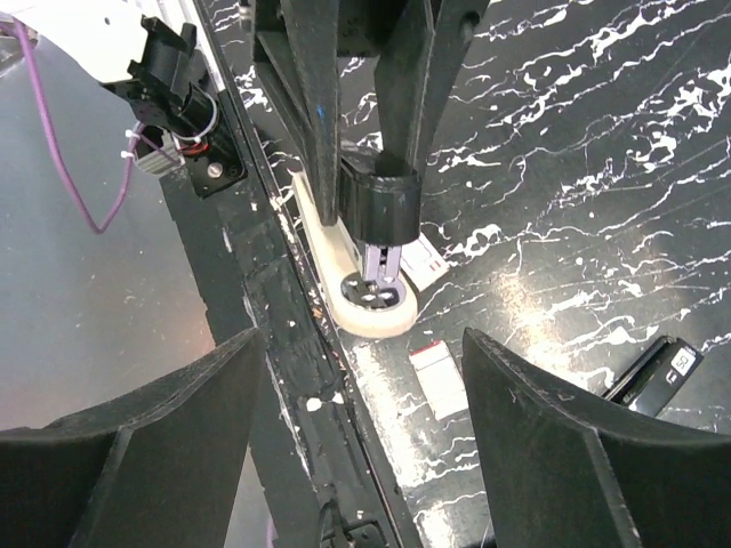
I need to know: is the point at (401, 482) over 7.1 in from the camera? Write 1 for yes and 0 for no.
1
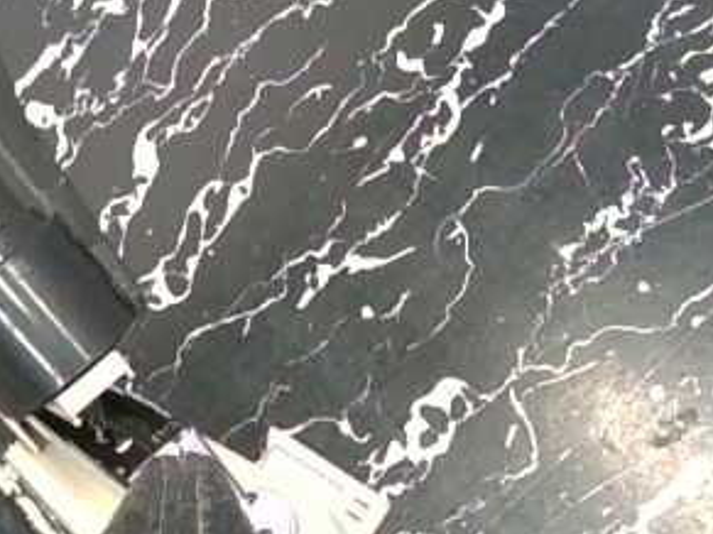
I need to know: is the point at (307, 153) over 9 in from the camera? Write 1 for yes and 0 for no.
1
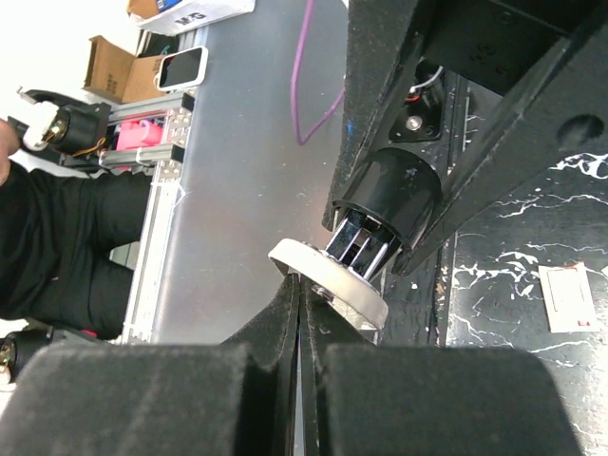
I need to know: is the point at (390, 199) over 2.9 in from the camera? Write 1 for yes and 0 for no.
1
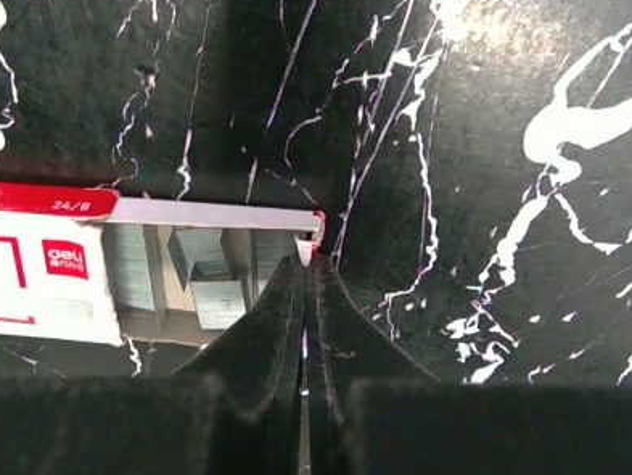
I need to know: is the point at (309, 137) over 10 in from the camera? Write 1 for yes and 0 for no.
0
